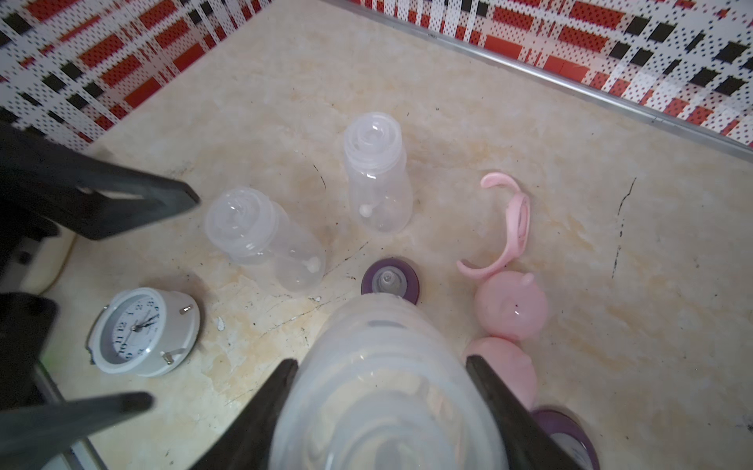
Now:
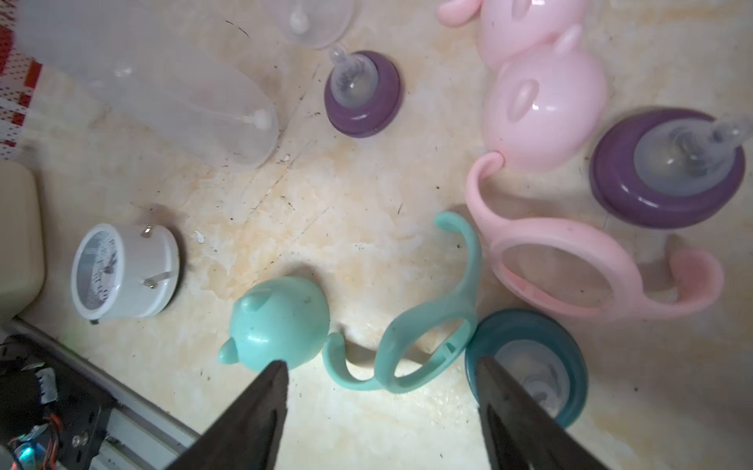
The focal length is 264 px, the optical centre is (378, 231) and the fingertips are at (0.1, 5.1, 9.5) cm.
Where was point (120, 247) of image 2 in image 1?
[163, 320]
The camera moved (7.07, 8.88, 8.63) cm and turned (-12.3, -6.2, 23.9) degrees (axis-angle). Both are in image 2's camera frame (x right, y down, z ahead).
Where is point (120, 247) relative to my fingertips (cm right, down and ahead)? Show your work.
In image 1: (163, 320)
Lens distortion: small
Without the rotation = (163, 320) rotated by (12.3, 6.2, -23.9) degrees = (254, 320)
Disparity in x = 254 - 120 = 134 px
Pixels from centre = 254 - 378 = -124 px
Depth = (focal length * move right - pixels from centre * move ahead) / disparity = (264 * 7.07 - (-124) * 8.63) / 134 = (1866.48 - (-1070.12)) / 134 = 2936.6 / 134 = 21.9 cm
Right of the camera = (x - centre x) * depth / focal length = (120 - 378) * 21.9 / 264 = -21.4 cm
Down from the camera = (y - centre y) * depth / focal length = (247 - 231) * 21.9 / 264 = 1.3 cm
Offset = (right, down, depth) - fingertips = (-21.4, 1.3, 21.9) - (0.1, 5.1, 9.5) = (-21.5, -3.8, 12.4) cm
Between the fingers? no
